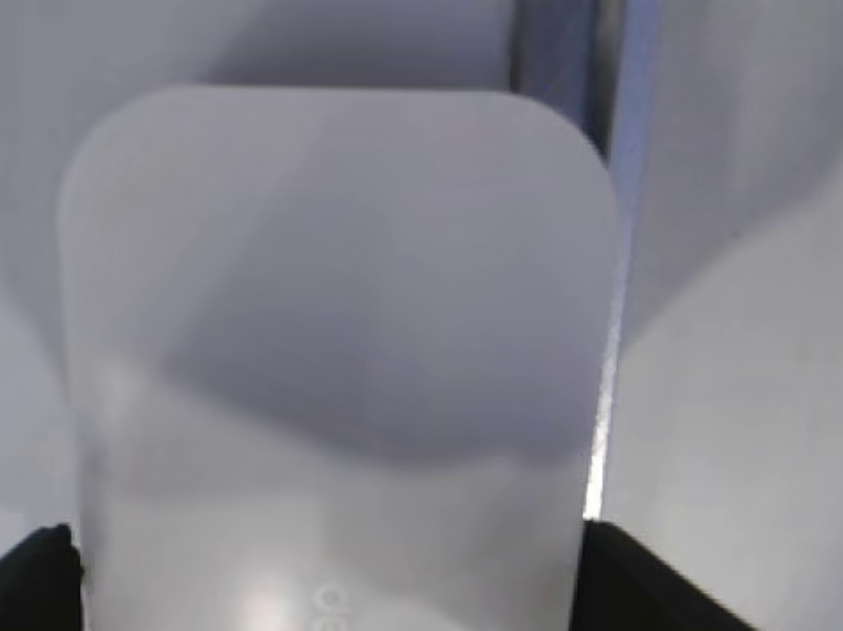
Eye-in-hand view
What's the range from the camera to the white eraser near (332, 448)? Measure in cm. Roughly 10.0 centimetres
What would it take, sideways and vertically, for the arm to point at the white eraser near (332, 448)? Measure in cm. Right: 0.2 centimetres and up: 2.6 centimetres
